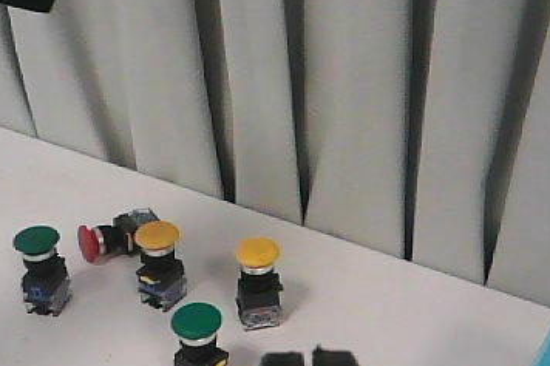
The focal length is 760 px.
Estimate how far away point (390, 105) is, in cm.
67.6
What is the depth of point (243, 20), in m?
0.693
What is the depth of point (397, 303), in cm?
71.4
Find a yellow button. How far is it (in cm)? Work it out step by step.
Location: (255, 252)
Opposite edges: (235, 252), (278, 252)
Size in pixels = 278 - 235 = 43 px
Actual size ≈ 3.7 cm
Distance = focal length * actual size / size in pixels = 760 * 3.7 / 43 = 65.4 cm
